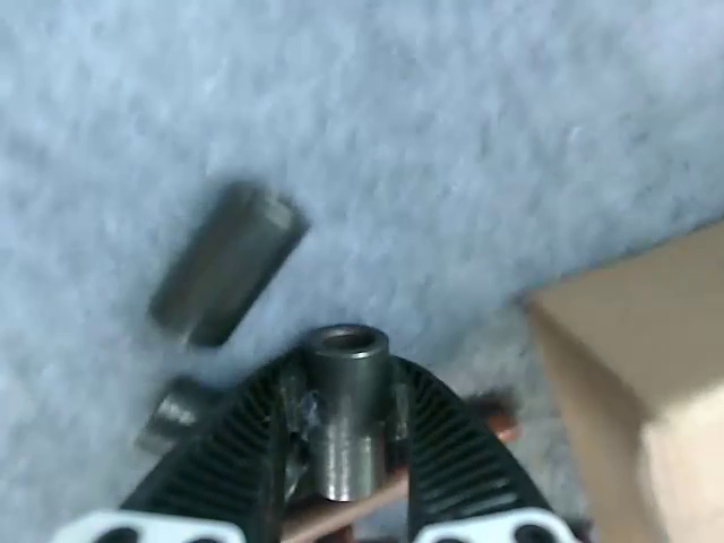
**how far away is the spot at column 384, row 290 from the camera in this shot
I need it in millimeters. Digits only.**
113

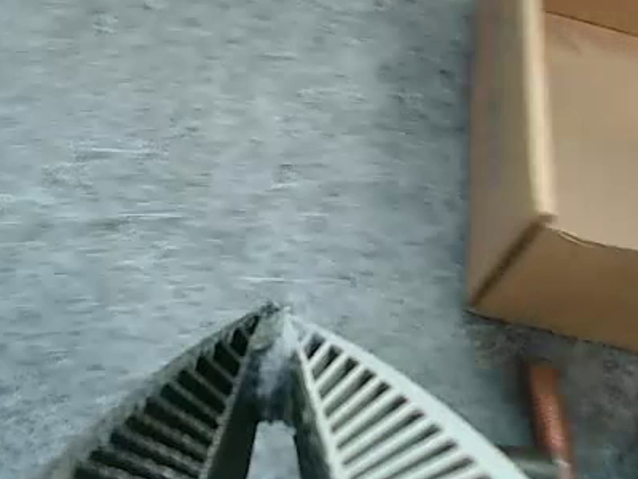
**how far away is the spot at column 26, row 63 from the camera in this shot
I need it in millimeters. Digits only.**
237

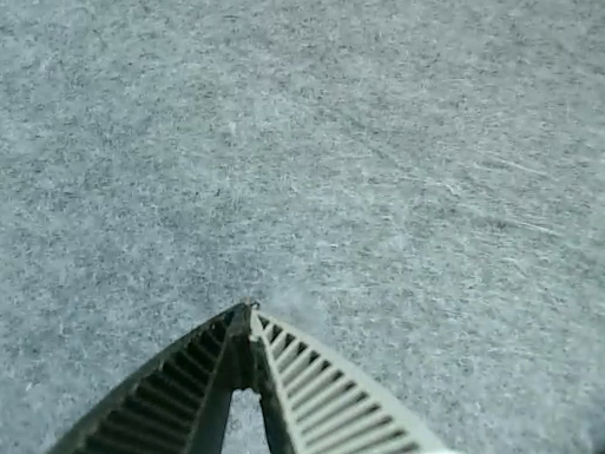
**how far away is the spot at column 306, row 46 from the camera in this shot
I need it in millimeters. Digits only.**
235

